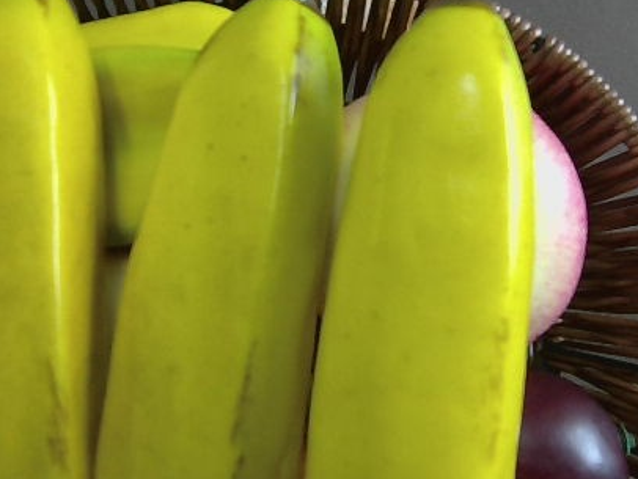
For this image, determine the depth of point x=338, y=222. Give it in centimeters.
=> Around 15.9 cm.
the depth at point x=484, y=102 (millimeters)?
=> About 135 mm.
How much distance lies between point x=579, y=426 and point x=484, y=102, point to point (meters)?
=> Somewhere around 0.108 m.
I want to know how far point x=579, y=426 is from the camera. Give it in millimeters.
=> Close to 197 mm.
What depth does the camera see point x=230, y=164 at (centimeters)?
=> Depth: 15.1 cm.
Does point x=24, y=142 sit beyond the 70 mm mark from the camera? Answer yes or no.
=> yes
